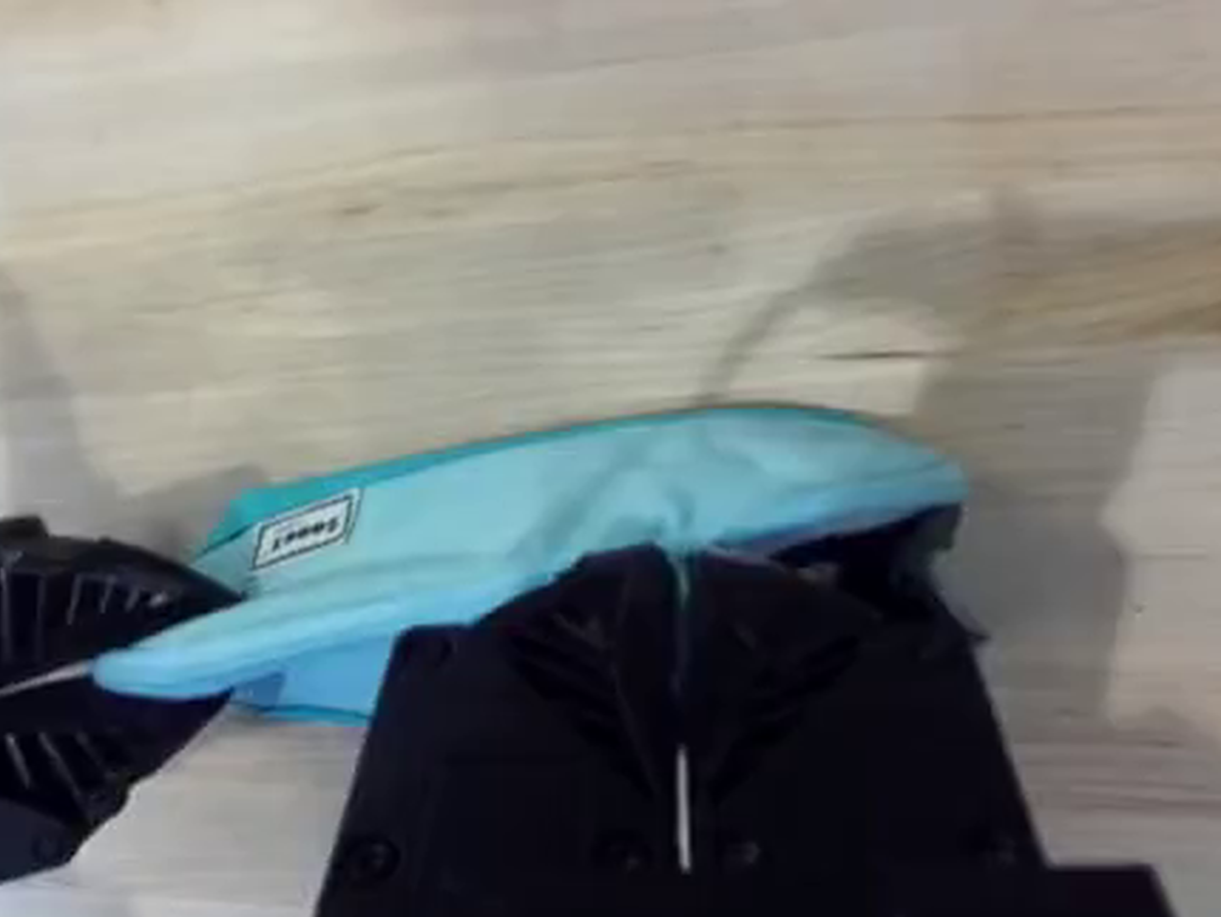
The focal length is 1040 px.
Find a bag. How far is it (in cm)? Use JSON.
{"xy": [521, 512], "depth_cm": 27.7}
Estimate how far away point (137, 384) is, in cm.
36.1
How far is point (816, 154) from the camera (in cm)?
30.4
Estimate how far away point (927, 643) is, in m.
0.14
